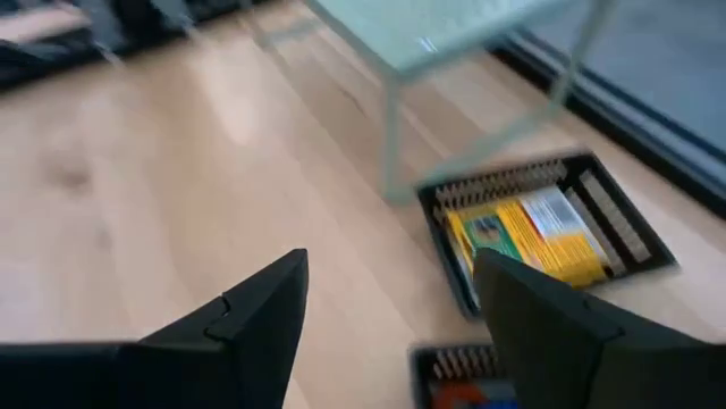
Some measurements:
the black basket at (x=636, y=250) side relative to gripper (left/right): Right
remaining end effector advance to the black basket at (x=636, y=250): 15 centimetres
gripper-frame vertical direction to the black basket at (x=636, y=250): Down
